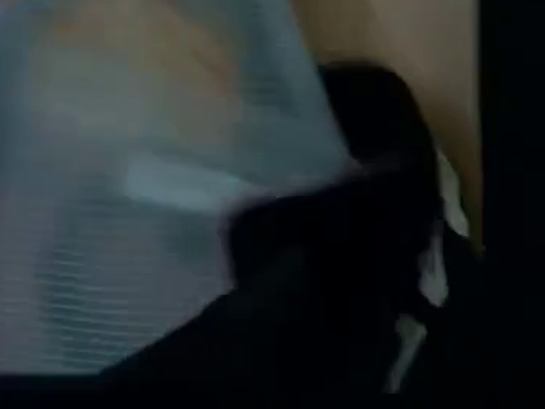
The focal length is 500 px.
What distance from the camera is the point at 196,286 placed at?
17.4cm

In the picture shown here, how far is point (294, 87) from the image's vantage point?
0.17 m

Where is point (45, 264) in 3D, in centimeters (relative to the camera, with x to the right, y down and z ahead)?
(-7.9, 2.1, 19.3)

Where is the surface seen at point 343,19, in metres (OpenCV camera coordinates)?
(0.026, -0.068, 0.178)

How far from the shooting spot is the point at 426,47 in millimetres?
165

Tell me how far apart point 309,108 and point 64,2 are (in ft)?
0.34

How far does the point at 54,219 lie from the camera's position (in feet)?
0.64

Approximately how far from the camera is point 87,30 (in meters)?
0.20

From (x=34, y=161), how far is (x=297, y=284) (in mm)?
148

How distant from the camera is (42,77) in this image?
0.20 m

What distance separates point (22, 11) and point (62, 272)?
3.89 inches

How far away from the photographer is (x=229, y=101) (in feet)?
0.59

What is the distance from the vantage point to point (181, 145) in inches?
7.19

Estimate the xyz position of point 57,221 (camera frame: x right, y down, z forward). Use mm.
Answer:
(-76, 6, 194)

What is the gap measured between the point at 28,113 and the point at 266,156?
0.308 ft

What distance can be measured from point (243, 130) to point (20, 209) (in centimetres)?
8.8

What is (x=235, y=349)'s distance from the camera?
0.211 feet

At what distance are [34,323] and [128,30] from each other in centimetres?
10.9
